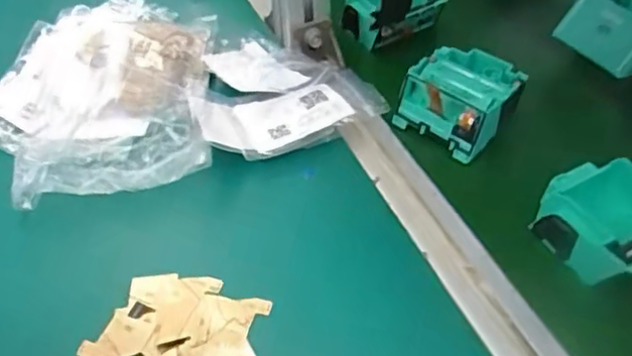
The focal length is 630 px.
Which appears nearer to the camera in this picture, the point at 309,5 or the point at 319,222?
the point at 319,222

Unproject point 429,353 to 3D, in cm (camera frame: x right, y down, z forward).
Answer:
(6.6, 10.2, 37.6)

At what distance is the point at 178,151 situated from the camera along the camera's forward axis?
47.2cm

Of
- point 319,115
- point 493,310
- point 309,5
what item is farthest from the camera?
point 309,5

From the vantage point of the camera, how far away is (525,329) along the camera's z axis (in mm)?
372

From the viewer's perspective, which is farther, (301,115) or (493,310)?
(301,115)

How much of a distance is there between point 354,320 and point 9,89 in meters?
0.36

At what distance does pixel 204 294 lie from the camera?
39.8cm

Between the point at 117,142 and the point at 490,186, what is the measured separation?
0.29 m

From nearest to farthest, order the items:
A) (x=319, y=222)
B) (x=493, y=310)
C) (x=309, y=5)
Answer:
(x=493, y=310)
(x=319, y=222)
(x=309, y=5)

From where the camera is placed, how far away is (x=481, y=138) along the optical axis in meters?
0.46

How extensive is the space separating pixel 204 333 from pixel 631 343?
0.882ft

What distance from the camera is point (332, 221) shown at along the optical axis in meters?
0.43

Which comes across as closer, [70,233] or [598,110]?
[70,233]

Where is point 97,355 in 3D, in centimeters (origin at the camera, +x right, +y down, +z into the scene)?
(-12.7, 10.3, 37.2)

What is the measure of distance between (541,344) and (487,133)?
0.16 meters

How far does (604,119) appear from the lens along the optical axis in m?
0.51

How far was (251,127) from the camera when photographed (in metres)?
0.48

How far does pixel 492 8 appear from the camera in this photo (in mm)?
622

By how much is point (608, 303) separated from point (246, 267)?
242 mm

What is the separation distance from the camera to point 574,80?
0.53 m

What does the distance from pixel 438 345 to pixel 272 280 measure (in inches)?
4.60

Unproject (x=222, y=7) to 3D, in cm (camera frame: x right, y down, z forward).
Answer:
(-9.1, -16.6, 60.8)
